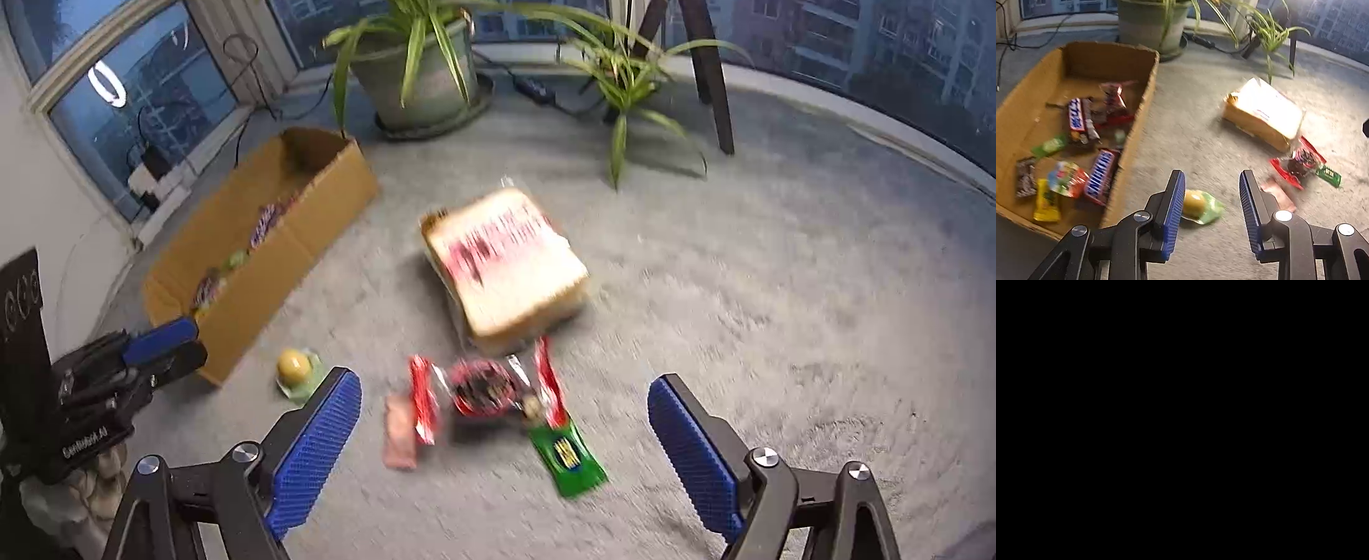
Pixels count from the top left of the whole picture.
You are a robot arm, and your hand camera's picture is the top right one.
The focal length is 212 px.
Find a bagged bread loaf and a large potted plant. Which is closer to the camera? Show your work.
Bagged bread loaf: at (1262, 113), depth ≈ 28.9 cm
Large potted plant: at (1150, 23), depth ≈ 31.9 cm
Depths: 28.9 < 31.9
Closer: bagged bread loaf
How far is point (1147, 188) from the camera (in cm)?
20.8
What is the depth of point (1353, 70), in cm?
67.9
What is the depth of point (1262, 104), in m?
0.299
